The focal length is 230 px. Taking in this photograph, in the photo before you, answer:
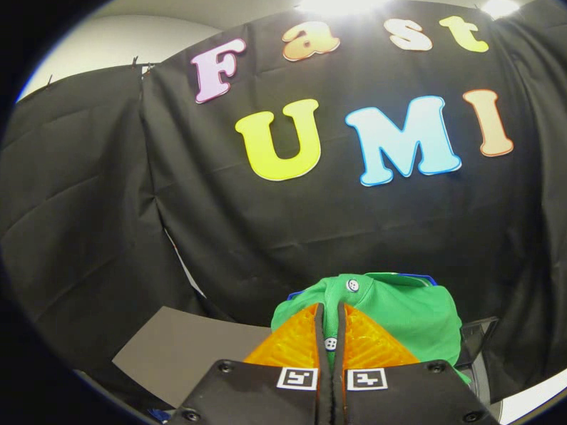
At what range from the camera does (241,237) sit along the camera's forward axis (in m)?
0.972

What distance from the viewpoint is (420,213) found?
71.1 centimetres

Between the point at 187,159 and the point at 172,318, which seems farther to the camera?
the point at 187,159

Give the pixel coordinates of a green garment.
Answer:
(406, 310)

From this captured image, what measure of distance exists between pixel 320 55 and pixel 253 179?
2.004 feet

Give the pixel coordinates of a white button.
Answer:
(331, 344)

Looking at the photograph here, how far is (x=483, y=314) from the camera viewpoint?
745mm

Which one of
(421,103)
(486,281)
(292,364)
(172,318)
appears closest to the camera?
(292,364)

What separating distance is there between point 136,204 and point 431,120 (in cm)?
119.2

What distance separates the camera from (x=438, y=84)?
55.7cm

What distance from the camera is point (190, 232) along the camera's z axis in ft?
3.213

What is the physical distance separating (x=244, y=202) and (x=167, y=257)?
1.522ft

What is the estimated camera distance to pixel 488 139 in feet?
1.800

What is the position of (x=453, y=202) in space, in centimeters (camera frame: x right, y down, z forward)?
(58.7, -4.0, 65.6)

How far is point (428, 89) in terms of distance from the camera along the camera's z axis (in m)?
0.576

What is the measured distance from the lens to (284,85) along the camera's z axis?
0.765 metres

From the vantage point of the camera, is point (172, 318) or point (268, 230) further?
point (268, 230)

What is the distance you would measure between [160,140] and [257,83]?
49.1 centimetres

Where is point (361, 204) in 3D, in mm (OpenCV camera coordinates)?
(272, -34, 790)
